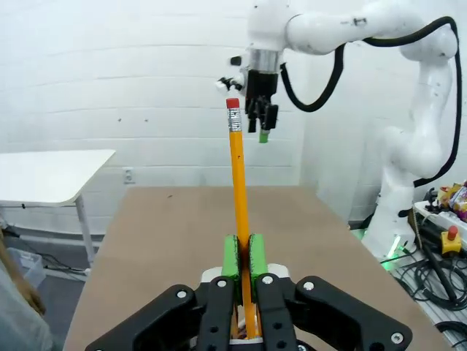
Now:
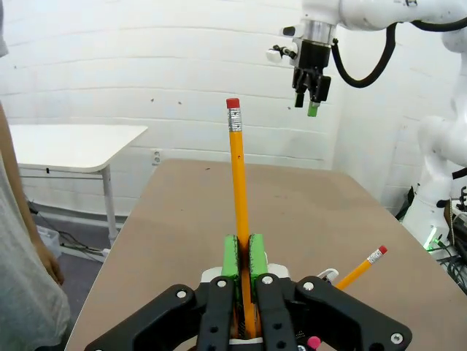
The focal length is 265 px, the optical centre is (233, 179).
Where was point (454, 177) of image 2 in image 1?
[415, 185]
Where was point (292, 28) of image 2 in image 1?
[239, 58]
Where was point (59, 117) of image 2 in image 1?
[32, 141]
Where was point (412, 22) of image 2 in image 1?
[363, 40]
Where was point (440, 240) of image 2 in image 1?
[405, 247]
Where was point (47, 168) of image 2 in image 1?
[22, 204]
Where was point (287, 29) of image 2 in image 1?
[234, 59]
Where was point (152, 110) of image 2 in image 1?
[121, 129]
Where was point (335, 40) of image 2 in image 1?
[282, 66]
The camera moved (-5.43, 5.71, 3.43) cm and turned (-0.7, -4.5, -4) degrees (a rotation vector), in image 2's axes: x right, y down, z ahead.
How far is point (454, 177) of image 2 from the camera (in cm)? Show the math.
Same point in image 1: (415, 185)
Lens distortion: too large to triangulate
Depth by eye: about 59.6 cm
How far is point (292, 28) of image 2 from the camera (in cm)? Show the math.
Same point in image 1: (239, 58)
Lens distortion: too large to triangulate
Depth by eye: about 51.5 cm
